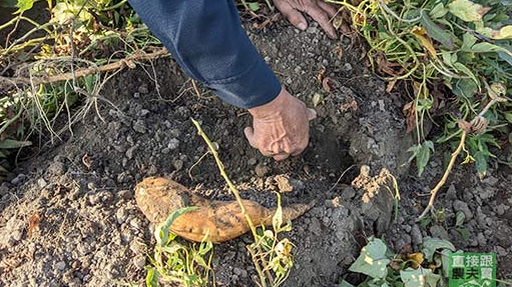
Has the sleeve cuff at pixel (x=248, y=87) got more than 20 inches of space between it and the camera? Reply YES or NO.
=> YES.
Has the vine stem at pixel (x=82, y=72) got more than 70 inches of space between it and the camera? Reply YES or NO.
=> NO.
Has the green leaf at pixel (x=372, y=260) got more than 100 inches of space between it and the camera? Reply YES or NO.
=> NO.
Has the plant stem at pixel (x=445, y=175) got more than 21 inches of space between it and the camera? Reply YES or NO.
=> YES.
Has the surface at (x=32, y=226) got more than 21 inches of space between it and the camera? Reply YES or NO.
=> YES.
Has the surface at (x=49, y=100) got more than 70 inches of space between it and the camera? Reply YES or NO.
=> NO.
